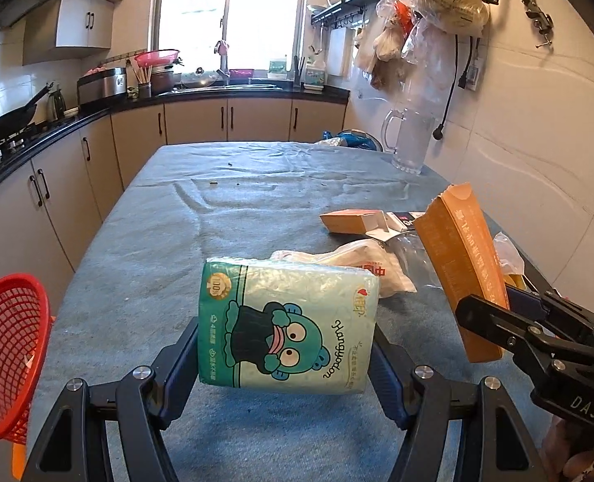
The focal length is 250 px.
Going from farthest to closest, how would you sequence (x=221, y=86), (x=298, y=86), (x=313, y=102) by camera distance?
(x=298, y=86)
(x=221, y=86)
(x=313, y=102)

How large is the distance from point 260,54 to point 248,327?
2.074 meters

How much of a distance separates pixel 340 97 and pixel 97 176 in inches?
57.36

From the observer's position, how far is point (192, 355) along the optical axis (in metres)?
0.087

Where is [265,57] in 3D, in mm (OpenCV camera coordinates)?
(-217, -1418, 1557)

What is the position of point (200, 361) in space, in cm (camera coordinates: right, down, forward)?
(-3.9, 4.8, 8.9)

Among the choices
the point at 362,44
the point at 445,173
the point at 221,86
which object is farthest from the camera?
the point at 221,86

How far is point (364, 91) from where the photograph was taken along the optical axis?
3.803ft

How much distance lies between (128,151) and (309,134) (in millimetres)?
1124

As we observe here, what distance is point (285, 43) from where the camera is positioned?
151.8 cm

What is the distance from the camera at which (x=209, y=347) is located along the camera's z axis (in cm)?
8.9

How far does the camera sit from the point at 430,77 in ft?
1.976

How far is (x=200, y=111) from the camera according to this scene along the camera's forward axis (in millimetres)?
1223

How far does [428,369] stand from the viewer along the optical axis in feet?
0.236

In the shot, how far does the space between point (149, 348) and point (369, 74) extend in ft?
4.075

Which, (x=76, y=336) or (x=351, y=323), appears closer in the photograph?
(x=351, y=323)

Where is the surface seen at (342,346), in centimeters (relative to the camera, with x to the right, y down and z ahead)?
(1.8, 4.1, 9.1)

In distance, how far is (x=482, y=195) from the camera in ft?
1.898

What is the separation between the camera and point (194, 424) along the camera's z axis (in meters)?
0.114

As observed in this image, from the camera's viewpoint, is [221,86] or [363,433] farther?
[221,86]

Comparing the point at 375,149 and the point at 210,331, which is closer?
the point at 210,331

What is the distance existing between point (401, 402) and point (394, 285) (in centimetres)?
14.8

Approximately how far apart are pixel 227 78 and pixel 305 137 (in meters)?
0.738
